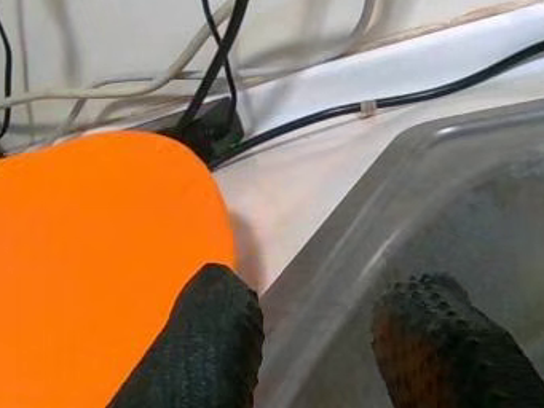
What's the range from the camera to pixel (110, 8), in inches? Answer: 21.0 in
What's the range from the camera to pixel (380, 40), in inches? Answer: 16.1 in
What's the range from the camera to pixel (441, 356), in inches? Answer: 3.0 in
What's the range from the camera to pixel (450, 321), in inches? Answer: 3.2 in
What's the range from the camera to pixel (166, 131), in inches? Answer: 17.3 in
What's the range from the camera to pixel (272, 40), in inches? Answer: 17.6 in
